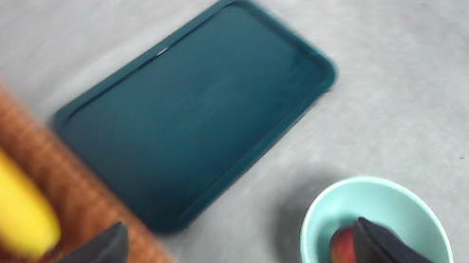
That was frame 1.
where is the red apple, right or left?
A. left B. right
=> B. right
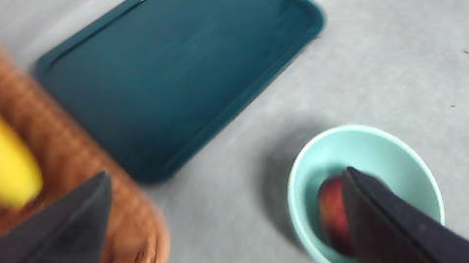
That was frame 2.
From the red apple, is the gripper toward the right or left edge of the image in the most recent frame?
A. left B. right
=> A. left
